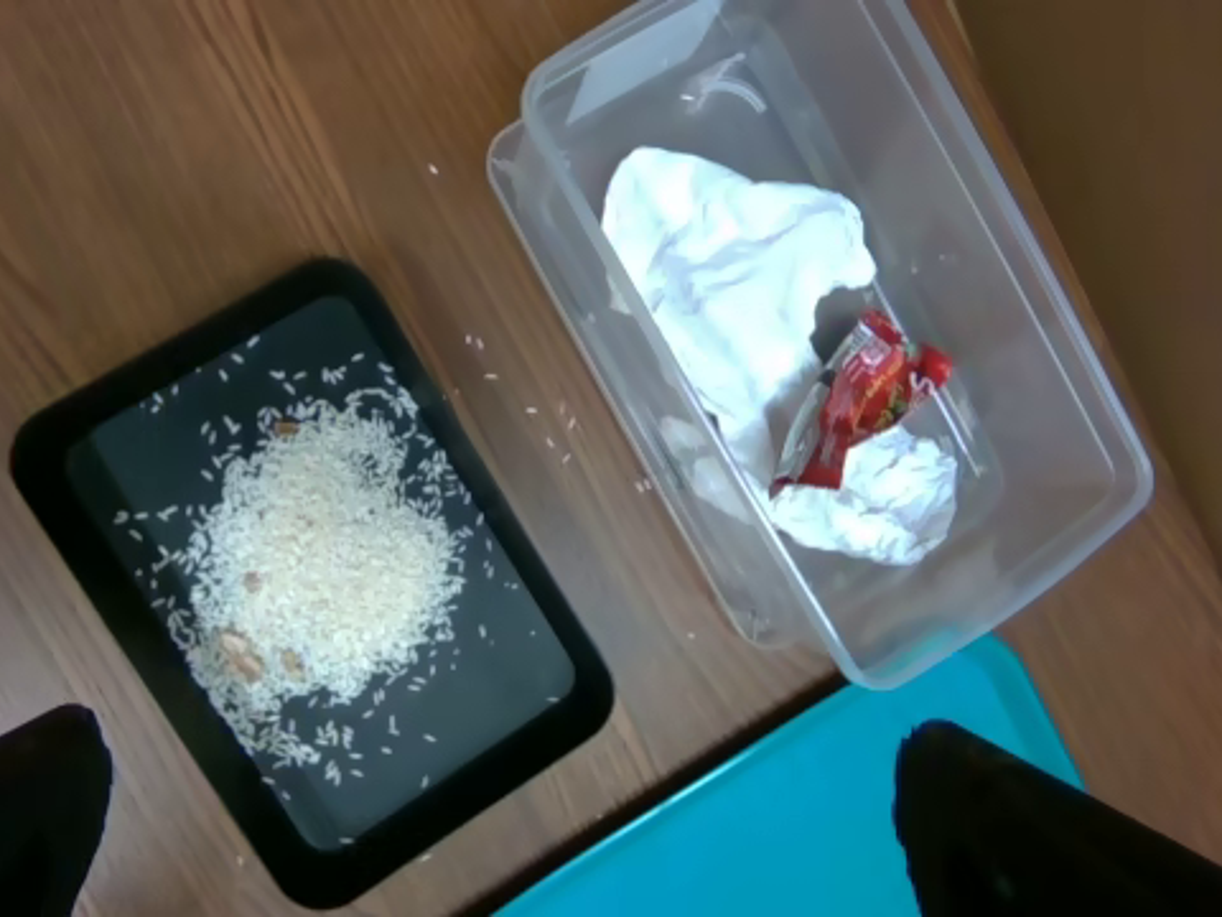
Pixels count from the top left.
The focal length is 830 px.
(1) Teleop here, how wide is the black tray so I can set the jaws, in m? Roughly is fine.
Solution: 0.20m.
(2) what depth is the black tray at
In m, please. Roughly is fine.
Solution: 0.41m.
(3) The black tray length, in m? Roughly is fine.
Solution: 0.29m.
